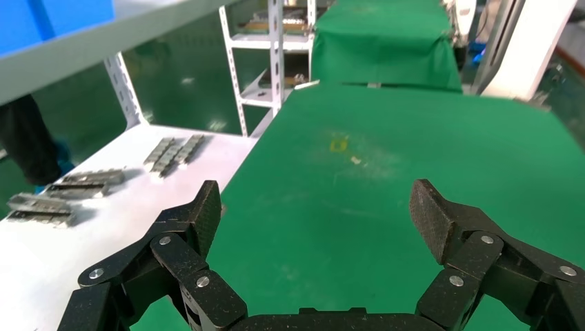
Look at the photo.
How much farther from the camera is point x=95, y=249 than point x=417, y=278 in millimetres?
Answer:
166 mm
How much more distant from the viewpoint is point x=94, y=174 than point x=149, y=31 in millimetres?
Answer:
387 mm
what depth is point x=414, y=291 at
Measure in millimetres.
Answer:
364 mm
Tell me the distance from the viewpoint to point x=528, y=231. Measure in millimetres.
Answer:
424 mm
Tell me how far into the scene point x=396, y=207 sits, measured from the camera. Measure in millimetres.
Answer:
469 mm
